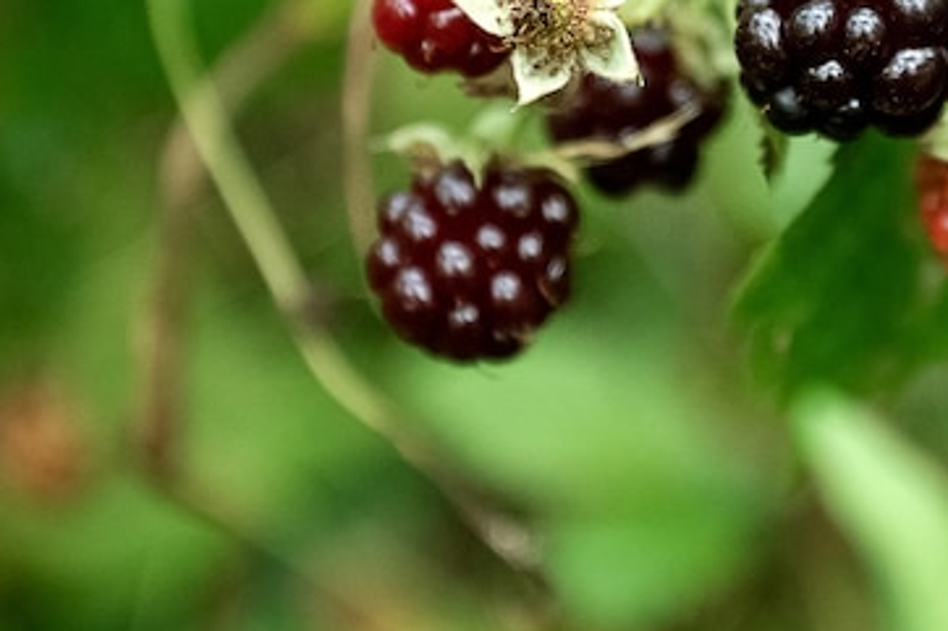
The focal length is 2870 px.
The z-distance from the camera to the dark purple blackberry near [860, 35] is 186 millimetres.
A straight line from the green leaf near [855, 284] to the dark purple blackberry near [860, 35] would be 40 millimetres long.
